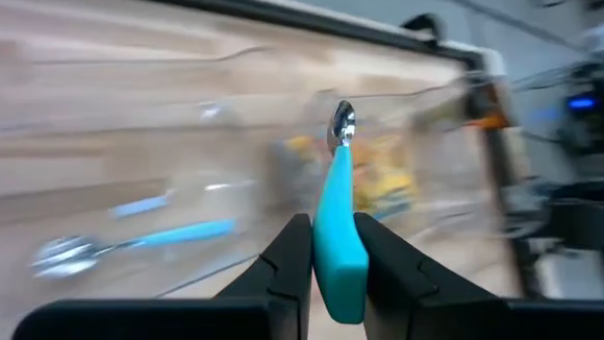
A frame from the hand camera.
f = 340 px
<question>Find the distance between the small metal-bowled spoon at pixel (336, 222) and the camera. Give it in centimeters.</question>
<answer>It's about 9.0 cm away.</answer>
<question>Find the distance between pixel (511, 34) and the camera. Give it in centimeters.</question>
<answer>It's about 321.8 cm away.</answer>
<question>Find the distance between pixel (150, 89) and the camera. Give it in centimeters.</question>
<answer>It's about 33.2 cm away.</answer>
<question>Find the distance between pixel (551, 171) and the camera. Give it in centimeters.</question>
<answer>It's about 303.3 cm away.</answer>
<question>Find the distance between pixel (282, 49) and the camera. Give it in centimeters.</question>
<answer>It's about 44.0 cm away.</answer>
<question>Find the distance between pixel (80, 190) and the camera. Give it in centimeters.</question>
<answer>It's about 28.3 cm away.</answer>
